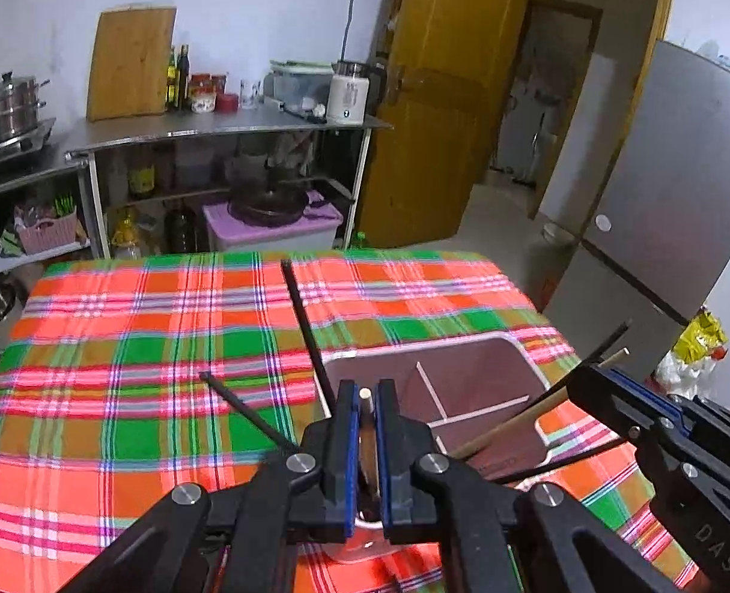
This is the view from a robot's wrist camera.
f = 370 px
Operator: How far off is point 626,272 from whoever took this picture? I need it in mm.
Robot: 987
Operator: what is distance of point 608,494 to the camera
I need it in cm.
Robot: 29.0
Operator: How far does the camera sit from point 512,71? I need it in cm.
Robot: 283.6
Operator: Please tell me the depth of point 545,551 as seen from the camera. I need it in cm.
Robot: 5.0
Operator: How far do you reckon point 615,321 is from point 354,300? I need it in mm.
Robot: 1031
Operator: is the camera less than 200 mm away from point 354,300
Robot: nope
